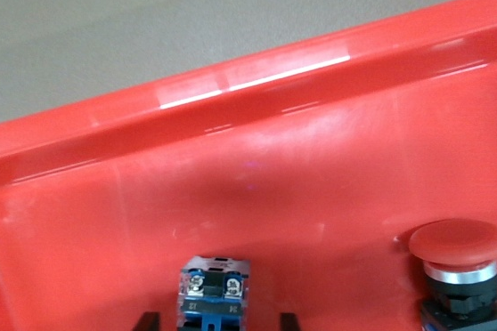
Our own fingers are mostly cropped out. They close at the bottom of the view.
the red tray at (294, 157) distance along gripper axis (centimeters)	0.7
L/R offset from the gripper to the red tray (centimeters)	right 3.6
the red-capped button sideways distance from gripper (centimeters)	right 10.5
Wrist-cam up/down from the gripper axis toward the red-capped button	up
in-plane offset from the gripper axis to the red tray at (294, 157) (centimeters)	right 3.6, up 8.2
